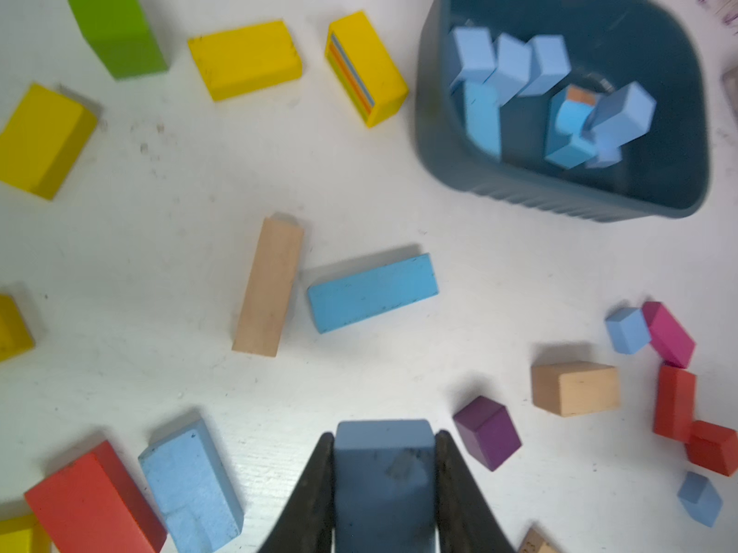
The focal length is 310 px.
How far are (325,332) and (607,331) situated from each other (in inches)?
10.03

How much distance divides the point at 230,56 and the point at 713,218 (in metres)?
0.50

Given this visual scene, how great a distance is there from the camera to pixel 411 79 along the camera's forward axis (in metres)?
0.24

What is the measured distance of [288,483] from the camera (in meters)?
0.19

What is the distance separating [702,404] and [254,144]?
0.47 meters

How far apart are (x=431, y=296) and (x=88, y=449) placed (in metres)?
0.21

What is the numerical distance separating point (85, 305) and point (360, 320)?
149mm

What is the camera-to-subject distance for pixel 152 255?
0.607 feet

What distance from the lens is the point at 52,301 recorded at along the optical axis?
0.17m

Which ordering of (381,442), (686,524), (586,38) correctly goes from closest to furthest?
1. (381,442)
2. (586,38)
3. (686,524)

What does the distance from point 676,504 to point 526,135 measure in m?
0.35

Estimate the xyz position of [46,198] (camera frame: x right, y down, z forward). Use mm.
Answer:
(-167, -38, 172)

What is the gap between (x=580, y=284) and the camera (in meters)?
0.27

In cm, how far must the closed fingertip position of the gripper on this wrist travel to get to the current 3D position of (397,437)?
1.3

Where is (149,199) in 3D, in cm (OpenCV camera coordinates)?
(-12.6, -4.2, 18.7)

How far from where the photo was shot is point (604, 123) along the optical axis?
0.824 ft

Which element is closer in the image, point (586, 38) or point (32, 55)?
point (32, 55)

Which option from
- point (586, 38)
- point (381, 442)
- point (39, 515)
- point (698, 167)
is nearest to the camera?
point (381, 442)

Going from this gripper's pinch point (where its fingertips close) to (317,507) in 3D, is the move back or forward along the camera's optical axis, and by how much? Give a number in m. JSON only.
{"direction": "back", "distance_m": 0.026}

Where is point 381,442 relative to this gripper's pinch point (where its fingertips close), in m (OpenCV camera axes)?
(-0.002, -0.008, -0.013)

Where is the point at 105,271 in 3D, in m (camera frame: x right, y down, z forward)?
(-0.143, -0.003, 0.179)

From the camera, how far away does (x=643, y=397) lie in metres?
0.28

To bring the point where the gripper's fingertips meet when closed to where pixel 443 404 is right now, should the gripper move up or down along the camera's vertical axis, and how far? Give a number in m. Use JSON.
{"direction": "down", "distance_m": 0.038}

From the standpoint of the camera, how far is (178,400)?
0.600 ft

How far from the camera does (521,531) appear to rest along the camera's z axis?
233 mm

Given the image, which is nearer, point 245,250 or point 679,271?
point 245,250

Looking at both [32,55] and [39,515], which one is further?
[32,55]
